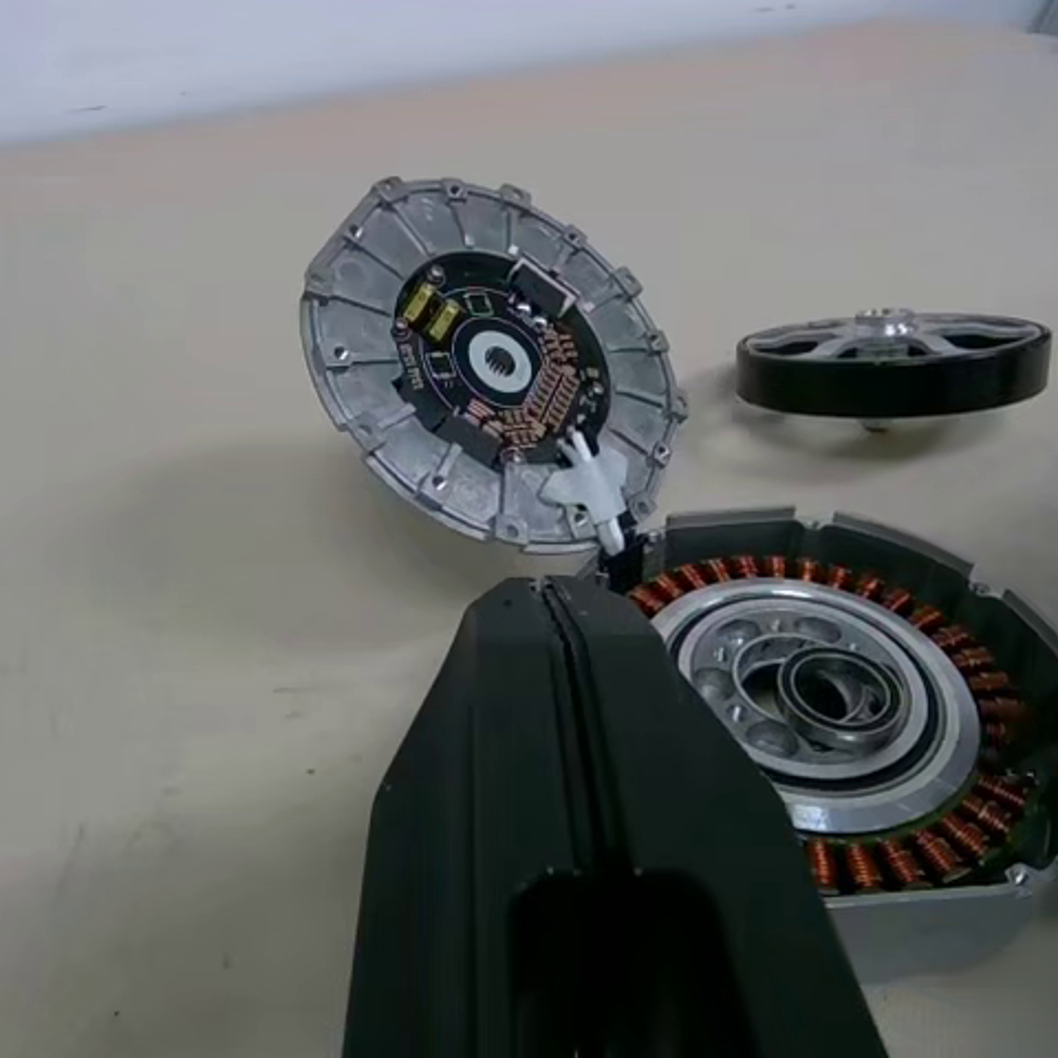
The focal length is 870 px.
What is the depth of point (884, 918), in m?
0.121
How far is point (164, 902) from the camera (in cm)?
13.9
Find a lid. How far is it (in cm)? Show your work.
Pixel: (483, 353)
Opposite edges: (334, 236), (654, 496)
Apparent span = √((654 - 334)² + (496 - 236)²) = 412 px
Actual span ≈ 8.3 cm
Distance from the camera = focal length · actual span / apparent span = 870 · 8.3 / 412 = 17.5 cm
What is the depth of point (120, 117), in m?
0.552
